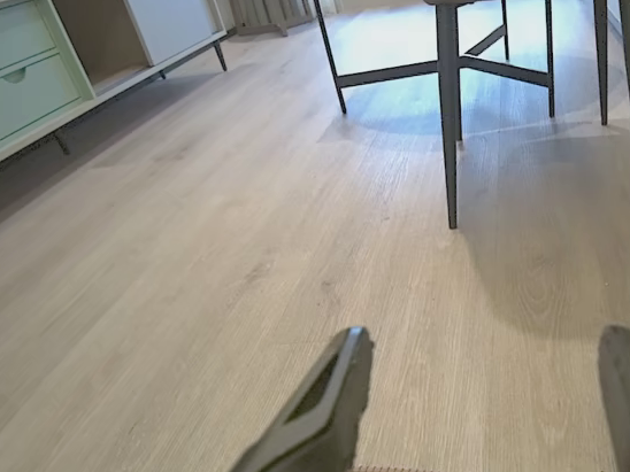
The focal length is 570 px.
Estimate the extra distance from the camera to pixel (174, 163) compared with pixel (455, 214). Give it in m. Use a full sentence.
Measured from the camera, pixel (174, 163) sits behind pixel (455, 214) by 0.75 metres.

Could you estimate how far pixel (546, 393) is from the camera? Give it in m. Use a full sentence.
Pixel (546, 393) has a depth from the camera of 0.68 metres.

From the camera, how far is pixel (396, 113)? Give it in m. Use a full sentence.
Pixel (396, 113) lies at roughly 1.82 metres from the camera.

Tell me how far into the scene pixel (58, 157) sits, measured from the camera. Give it in m. Use a full sentence.
The distance from the camera to pixel (58, 157) is 2.25 metres.

Give me the range from the camera to pixel (553, 156). Give it in m. Use a full sentence.
Measured from the camera, pixel (553, 156) is 1.26 metres away.

What is the distance between the camera and pixel (229, 107)? Give it in m. Use a full sentence.
The camera sees pixel (229, 107) at a depth of 2.31 metres.

